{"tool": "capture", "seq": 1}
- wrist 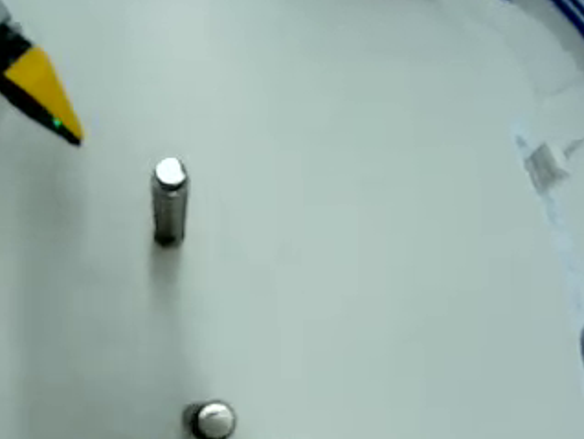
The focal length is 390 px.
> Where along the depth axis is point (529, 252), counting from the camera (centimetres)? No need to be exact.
Depth: 29 cm.
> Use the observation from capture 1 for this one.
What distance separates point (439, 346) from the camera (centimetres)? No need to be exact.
Close to 22 cm.
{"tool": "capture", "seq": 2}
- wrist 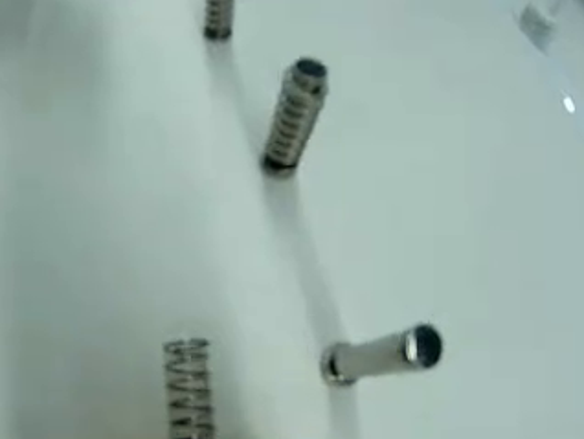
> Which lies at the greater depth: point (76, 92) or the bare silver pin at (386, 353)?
I think point (76, 92).
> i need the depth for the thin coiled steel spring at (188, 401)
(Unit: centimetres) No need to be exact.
It's roughly 12 cm from the lens.
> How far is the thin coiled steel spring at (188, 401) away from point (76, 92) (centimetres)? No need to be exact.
Approximately 15 cm.
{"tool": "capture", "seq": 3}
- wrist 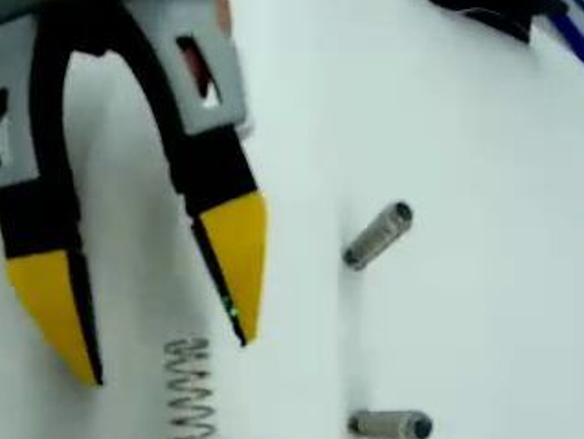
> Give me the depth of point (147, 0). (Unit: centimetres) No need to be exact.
10 cm from the camera.
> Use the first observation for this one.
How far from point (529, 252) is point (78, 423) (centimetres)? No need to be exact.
Approximately 34 cm.
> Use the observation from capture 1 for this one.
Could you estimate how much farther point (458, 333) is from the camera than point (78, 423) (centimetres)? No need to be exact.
9 cm behind.
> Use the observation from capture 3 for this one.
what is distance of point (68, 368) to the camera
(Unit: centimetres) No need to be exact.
It's about 15 cm away.
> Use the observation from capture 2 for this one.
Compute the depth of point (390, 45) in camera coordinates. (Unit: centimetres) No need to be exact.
Approximately 23 cm.
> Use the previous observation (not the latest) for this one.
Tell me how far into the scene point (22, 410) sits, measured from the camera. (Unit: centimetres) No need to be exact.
10 cm.
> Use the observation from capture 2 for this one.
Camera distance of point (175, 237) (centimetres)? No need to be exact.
I'd say 14 cm.
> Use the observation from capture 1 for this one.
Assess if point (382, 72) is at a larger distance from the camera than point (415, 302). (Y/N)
Y
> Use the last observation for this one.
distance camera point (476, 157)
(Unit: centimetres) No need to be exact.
31 cm from the camera.
